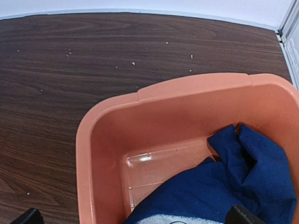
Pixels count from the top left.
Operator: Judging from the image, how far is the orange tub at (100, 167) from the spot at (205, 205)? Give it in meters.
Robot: 0.130 m
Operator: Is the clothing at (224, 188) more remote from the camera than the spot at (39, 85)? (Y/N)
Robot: N
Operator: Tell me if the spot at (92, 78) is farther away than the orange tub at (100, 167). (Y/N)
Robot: Y
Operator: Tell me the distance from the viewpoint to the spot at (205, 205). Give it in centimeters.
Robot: 23.5 cm
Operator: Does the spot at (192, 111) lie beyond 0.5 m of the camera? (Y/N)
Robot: N
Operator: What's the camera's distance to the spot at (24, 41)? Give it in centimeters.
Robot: 44.0 cm
